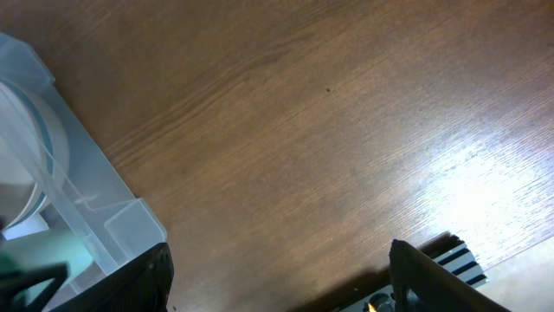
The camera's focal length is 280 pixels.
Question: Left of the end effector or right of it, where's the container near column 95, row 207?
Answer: Left

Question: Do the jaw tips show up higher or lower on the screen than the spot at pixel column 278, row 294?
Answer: Higher

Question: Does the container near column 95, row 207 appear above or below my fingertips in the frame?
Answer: Above

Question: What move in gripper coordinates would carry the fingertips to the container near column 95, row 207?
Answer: 26.1 centimetres to the left, then 16.6 centimetres down, then 26.2 centimetres forward

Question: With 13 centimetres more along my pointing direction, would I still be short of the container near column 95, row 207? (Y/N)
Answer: Y

